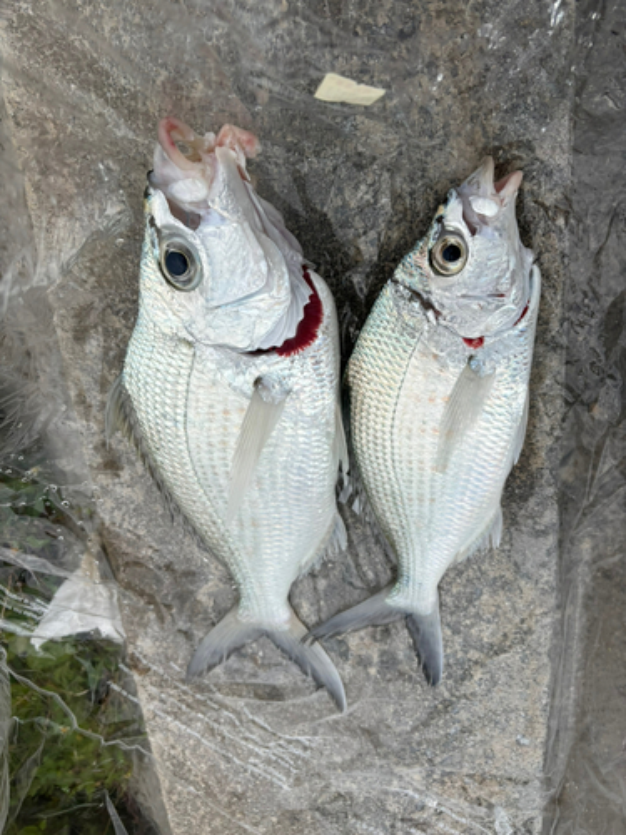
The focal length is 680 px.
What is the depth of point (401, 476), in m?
0.249
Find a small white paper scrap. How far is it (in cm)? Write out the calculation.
Pixel: (348, 91)
Endpoints: (318, 87), (383, 96)
Apparent size = √((383 − 318)² + (96 − 87)²) = 66 px
Actual size ≈ 2.4 cm
Distance from the camera = focal length × actual size / apparent size = 680 × 2.4 / 66 = 24.7 cm
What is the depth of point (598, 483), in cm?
27.0
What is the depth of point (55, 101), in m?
0.268
